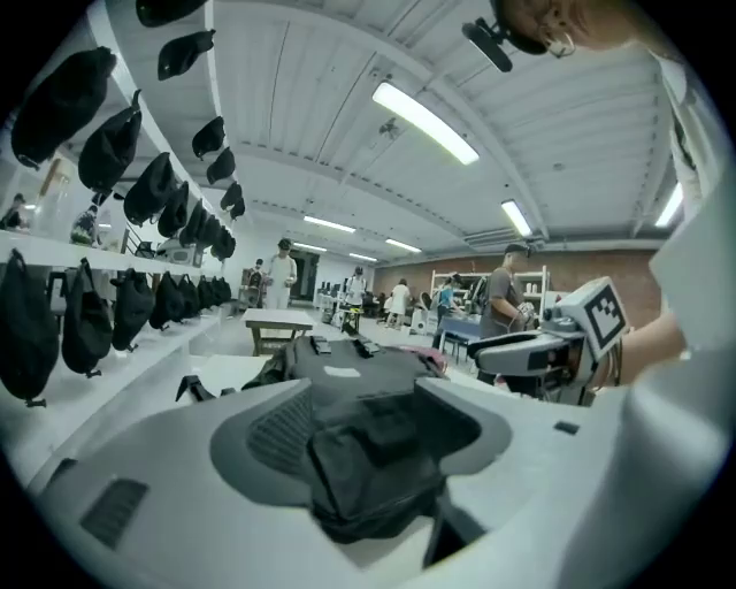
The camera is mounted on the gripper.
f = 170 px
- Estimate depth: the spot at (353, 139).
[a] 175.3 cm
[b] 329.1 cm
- a
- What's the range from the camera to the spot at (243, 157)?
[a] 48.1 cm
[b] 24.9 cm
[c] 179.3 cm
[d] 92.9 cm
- c
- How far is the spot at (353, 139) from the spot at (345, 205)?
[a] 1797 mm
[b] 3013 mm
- a
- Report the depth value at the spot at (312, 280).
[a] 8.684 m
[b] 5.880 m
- b
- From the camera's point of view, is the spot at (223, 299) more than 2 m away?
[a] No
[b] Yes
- a
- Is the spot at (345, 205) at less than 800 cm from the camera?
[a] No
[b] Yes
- b
